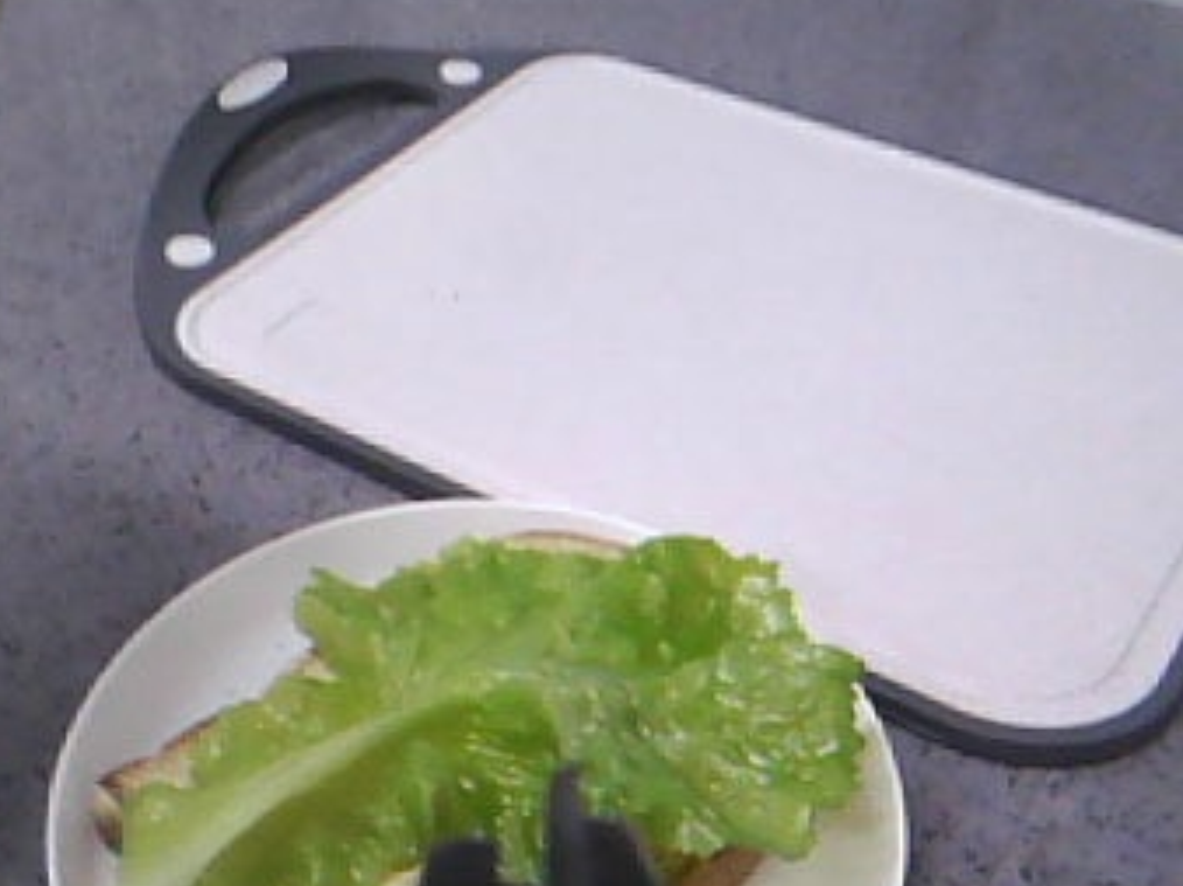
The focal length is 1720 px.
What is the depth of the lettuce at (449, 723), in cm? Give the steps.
Actual size ≈ 14.2 cm
Edges: (193, 760), (858, 666)
Size in pixels = sqrt((858 - 193)^2 + (760 - 666)^2) = 672 px
Distance from the camera = focal length * actual size / size in pixels = 1720 * 14.2 / 672 = 36.3 cm
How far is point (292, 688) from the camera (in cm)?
38.2
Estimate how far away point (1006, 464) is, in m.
0.49
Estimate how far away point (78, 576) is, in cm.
45.2
